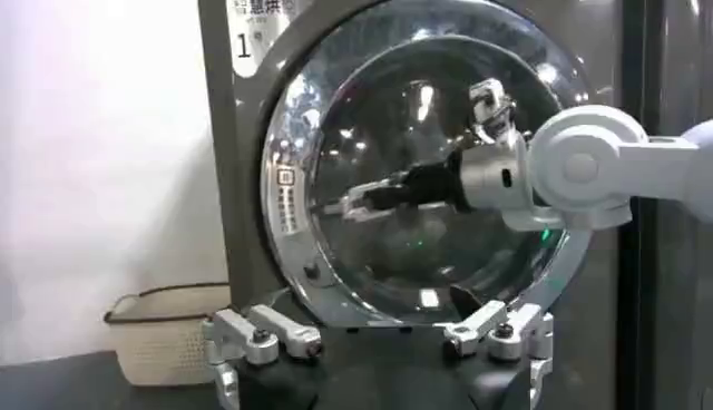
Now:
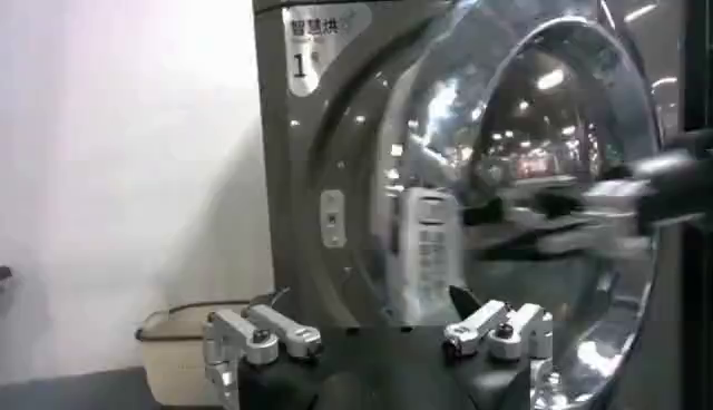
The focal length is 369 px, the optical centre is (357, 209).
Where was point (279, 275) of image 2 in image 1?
[230, 255]
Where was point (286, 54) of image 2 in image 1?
[230, 35]
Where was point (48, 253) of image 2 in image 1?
[11, 239]
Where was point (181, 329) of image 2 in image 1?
[150, 312]
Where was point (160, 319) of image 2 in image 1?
[130, 302]
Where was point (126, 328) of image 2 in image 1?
[95, 311]
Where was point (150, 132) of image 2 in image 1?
[114, 114]
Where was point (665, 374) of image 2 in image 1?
[602, 340]
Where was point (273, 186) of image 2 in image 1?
[221, 167]
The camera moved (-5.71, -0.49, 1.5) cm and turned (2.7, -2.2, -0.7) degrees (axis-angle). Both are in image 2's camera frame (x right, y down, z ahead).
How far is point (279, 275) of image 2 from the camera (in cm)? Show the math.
Same point in image 1: (230, 255)
Lens distortion: small
Corrected for the turn = (230, 255) rotated by (-2.7, 2.2, 0.7) degrees = (244, 271)
Shift in x = 244 − 279 = -35 px
Pixels from centre = 244 − 357 = -113 px
Depth = (focal length × move right − pixels from centre × move ahead) / shift = (369 × (-5.71) − (-113) × 1.5) / (-35) = (-2106.99 − (-169.5)) / (-35) = -1937.49 / (-35) = 55.4 cm
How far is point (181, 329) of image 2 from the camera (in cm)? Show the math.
Same point in image 1: (150, 312)
Lens distortion: small
Corrected for the turn = (150, 312) rotated by (-2.7, 2.2, 0.7) degrees = (164, 326)
Shift in x = 164 − 181 = -17 px
Pixels from centre = 164 − 357 = -193 px
Depth = (focal length × move right − pixels from centre × move ahead) / shift = (369 × (-5.71) − (-193) × 1.5) / (-17) = (-2106.99 − (-289.5)) / (-17) = -1817.49 / (-17) = 106.9 cm
